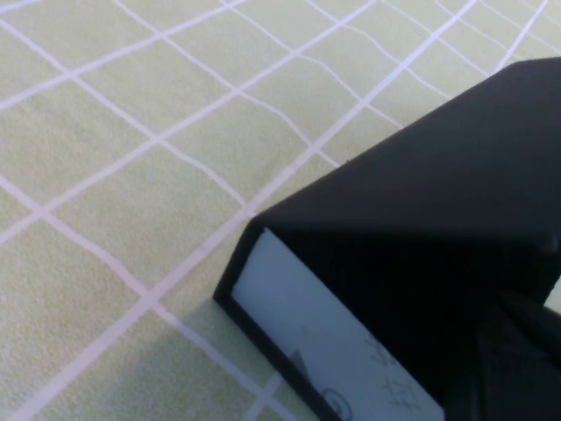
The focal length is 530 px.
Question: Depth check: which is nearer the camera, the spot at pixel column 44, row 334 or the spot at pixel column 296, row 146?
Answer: the spot at pixel column 44, row 334

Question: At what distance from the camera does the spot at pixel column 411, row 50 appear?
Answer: 11.4 in

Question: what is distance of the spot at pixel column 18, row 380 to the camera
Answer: 4.7 in

